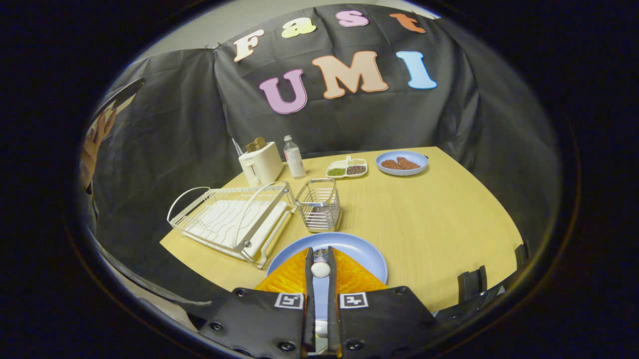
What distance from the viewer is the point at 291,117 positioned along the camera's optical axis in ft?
2.831

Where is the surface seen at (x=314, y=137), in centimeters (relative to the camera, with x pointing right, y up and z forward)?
(-4.6, 31.8, 89.4)

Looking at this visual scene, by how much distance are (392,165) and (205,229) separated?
2.285ft

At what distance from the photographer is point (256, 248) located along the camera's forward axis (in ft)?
1.039

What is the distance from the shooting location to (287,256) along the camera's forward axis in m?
0.293

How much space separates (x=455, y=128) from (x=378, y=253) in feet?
2.743

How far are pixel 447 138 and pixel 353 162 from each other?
1.829 ft

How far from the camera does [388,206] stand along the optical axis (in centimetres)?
38.6

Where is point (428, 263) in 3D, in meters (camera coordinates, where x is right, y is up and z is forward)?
(0.187, -0.158, 0.215)

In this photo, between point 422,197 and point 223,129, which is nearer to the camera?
point 422,197

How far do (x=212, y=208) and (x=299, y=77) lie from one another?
876mm

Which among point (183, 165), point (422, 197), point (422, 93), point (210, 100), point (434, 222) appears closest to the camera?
point (434, 222)

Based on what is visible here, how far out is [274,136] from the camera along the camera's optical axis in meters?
0.955

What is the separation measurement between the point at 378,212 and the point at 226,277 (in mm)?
409

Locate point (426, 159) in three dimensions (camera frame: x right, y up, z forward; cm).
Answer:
(37.0, 11.0, 49.4)

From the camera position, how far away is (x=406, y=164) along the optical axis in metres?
0.530

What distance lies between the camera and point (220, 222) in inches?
18.12

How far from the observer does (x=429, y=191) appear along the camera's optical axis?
1.247 feet

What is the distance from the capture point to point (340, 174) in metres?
0.579

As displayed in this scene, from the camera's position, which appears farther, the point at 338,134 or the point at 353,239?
the point at 338,134

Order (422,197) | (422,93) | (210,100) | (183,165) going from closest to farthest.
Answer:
(422,197) < (422,93) < (183,165) < (210,100)

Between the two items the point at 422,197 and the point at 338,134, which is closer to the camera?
the point at 422,197

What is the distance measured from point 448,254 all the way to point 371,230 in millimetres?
183
